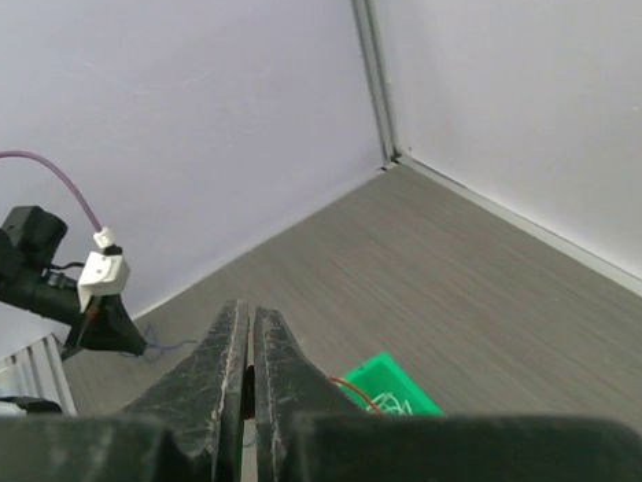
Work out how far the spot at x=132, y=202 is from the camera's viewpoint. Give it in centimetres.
Depth: 96.9 cm.
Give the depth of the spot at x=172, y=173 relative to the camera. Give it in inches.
Somewhere near 38.8 in.
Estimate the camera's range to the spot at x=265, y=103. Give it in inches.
Close to 40.1 in.
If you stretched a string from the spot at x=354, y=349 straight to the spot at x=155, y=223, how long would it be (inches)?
16.6 in or so.
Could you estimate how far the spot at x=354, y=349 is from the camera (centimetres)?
Close to 82.7 cm.
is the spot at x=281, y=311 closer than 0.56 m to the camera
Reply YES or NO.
NO
